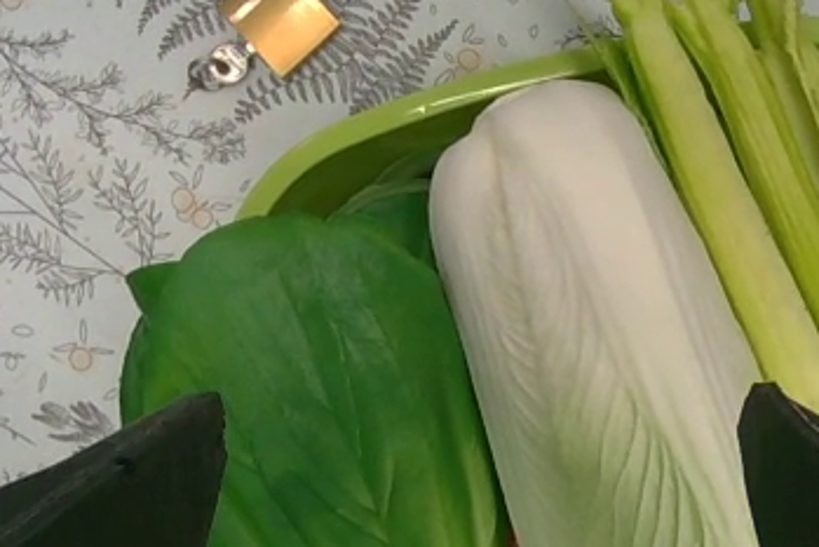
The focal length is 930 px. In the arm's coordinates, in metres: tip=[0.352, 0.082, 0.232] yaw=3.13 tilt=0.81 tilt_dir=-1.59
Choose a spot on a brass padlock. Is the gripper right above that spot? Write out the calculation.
Brass padlock: pixel (280, 15)
Spot straight below the gripper: (484, 345)
Offset right in the image ≈ -0.077 m
Offset up in the image ≈ 0.111 m
Image right, in the arm's axes = (cos(yaw), sin(yaw)) = (cos(3.13), sin(3.13)) = (-1.000, 0.012)
Image up, in the arm's axes = (-sin(yaw), cos(yaw)) = (-0.012, -1.000)
Move = offset right × image right + offset up × image up = -0.077 × (-1.000, 0.012) + 0.111 × (-0.012, -1.000) = (0.076, -0.112) m
Target = tip + move = (0.352, 0.082) + (0.076, -0.112) = (0.428, -0.030) m
Distance to move = √(0.076² + (-0.112)²) = 0.135 m
Lined up (within 0.02 m)? 0.135 ≥ 0.02, so no
